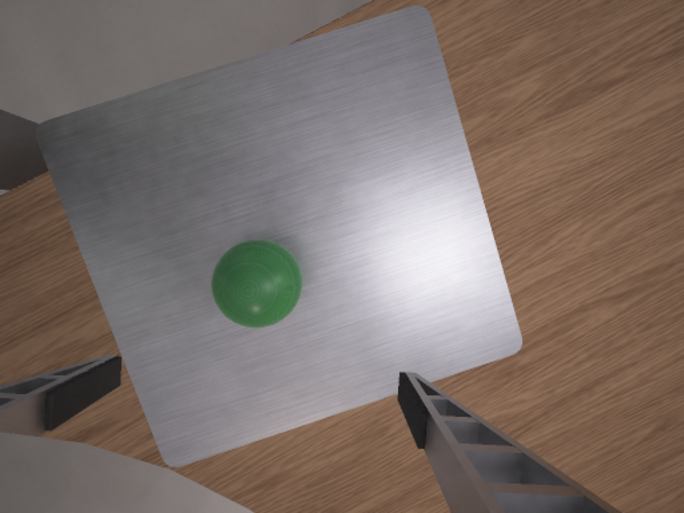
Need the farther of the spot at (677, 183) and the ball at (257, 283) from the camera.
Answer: the spot at (677, 183)
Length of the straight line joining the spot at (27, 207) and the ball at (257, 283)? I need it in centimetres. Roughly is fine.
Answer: approx. 24 centimetres
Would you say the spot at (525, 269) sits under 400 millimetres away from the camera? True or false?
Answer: true
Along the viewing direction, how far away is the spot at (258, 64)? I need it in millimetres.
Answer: approx. 293 millimetres
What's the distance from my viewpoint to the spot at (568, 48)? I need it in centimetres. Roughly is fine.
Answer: approx. 30 centimetres
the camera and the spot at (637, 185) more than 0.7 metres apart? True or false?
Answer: false
